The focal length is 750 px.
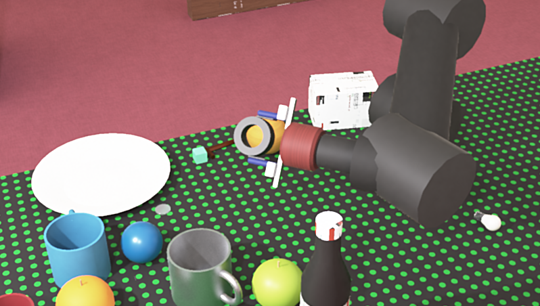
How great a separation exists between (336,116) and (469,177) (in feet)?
1.600

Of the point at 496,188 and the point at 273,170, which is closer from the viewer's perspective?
the point at 273,170

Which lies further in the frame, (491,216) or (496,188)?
(496,188)

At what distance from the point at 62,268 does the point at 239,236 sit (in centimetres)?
27.3

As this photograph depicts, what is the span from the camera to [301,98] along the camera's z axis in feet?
9.294

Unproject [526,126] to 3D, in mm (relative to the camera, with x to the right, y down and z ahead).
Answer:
(480, -49, 1418)

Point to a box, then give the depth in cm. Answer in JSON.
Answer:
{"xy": [341, 99], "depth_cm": 137.7}

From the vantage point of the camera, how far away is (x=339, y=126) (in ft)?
4.631

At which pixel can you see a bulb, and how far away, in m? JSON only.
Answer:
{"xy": [488, 221], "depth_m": 1.171}

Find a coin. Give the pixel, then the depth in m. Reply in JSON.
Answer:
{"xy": [162, 209], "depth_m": 1.225}

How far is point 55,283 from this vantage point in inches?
43.07

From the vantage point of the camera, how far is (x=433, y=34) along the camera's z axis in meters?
1.066

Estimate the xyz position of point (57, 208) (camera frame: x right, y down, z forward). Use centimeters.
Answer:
(-33.7, 8.9, 119.6)

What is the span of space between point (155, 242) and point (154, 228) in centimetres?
2.3

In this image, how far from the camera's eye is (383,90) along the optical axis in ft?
4.069

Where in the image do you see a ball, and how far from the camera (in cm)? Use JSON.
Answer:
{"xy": [141, 242], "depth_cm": 108.9}

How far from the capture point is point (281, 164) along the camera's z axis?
1.009m

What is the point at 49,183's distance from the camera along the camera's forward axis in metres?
1.265

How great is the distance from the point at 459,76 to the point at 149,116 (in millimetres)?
1433

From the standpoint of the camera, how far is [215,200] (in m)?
1.247

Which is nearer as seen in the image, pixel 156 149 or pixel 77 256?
pixel 77 256
